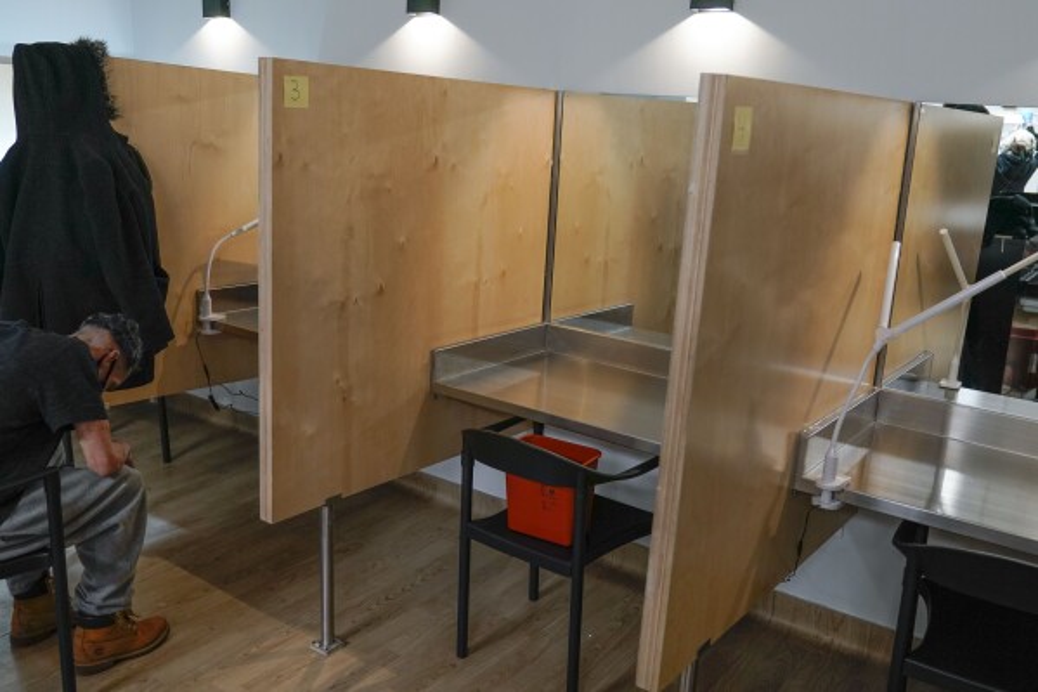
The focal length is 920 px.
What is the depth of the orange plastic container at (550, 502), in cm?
223.0
